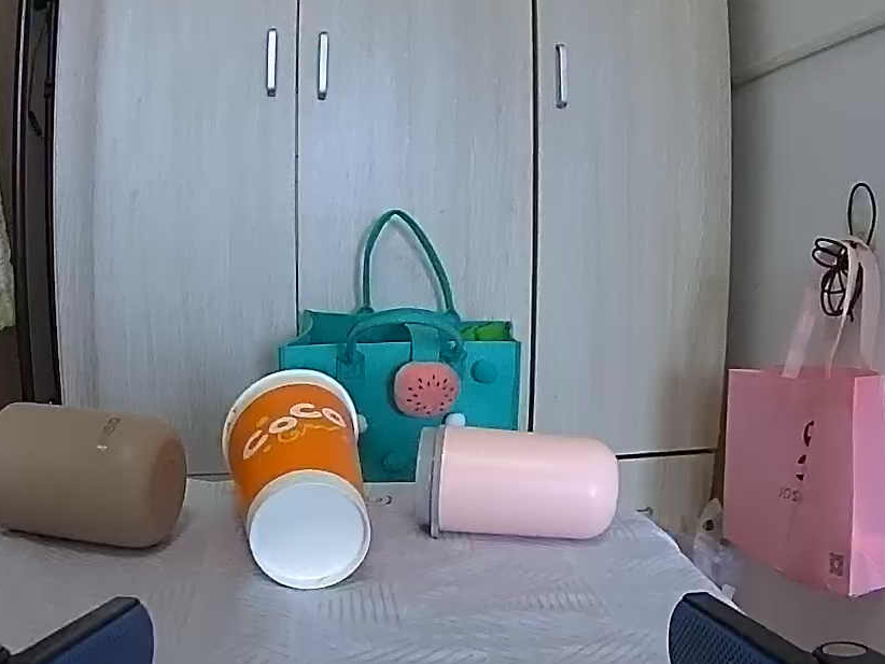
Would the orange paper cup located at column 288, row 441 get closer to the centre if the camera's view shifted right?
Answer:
no
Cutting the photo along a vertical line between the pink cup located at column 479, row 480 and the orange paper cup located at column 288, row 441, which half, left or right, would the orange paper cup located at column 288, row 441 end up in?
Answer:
left
